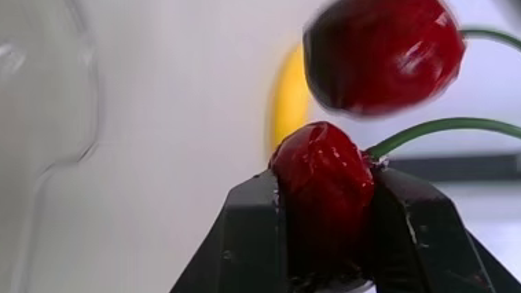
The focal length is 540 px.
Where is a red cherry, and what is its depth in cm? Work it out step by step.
Position in the image: (386, 47)
Endpoints: (306, 79), (454, 20)
Size in pixels = √((454 − 306)² + (79 − 20)²) = 159 px
Physical size ≈ 3.0 cm
Distance from the camera = focal length × physical size ÷ size in pixels = 540 × 3.0 ÷ 159 = 10.2 cm
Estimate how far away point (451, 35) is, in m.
0.10
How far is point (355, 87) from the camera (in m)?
0.10
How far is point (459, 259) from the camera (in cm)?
6.7
